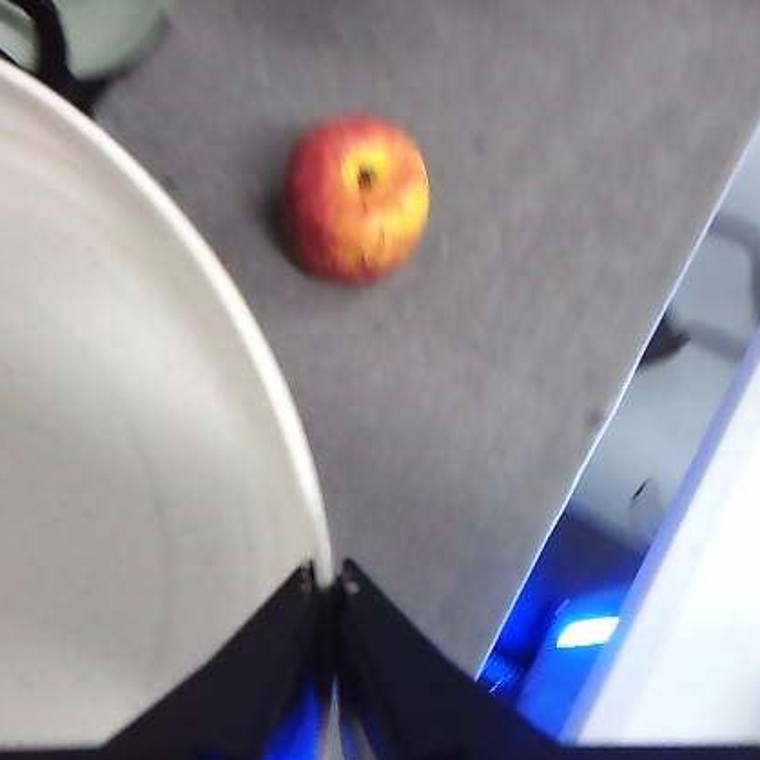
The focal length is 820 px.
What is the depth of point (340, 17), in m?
0.47
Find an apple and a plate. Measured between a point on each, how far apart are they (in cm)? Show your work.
Apple: at (356, 204), depth: about 39.6 cm
Plate: at (26, 467), depth: about 17.1 cm
Difference across the image: about 13.7 cm
Depth difference = 39.6 - 17.1 = 22.5 cm
Straight-line distance = sqrt(difference across the image^2 + depth difference^2) = sqrt(13.7^2 + 22.5^2) = 26.3 cm
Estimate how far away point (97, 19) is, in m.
0.41
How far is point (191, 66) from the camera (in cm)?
45.5
